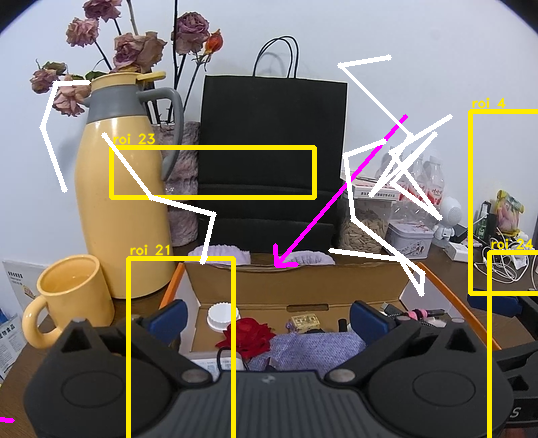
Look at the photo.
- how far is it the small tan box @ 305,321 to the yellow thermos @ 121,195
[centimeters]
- 27.2 centimetres
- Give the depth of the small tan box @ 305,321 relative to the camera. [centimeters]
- 29.0 centimetres
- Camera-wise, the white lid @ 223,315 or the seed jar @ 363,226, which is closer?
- The white lid
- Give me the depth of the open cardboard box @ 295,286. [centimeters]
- 31.6 centimetres
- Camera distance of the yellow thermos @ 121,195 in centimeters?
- 26.6 centimetres
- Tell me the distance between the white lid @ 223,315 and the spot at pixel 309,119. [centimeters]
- 33.5 centimetres
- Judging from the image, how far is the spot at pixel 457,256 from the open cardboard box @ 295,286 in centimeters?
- 44.3 centimetres
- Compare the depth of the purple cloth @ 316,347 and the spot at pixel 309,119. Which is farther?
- The spot at pixel 309,119
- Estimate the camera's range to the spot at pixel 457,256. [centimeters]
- 47.2 centimetres
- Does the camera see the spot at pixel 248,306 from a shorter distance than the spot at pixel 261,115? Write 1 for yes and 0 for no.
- 1
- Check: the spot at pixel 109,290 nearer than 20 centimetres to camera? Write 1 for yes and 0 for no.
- 0
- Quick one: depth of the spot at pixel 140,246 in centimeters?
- 30.4 centimetres
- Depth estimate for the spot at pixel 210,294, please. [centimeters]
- 31.0 centimetres
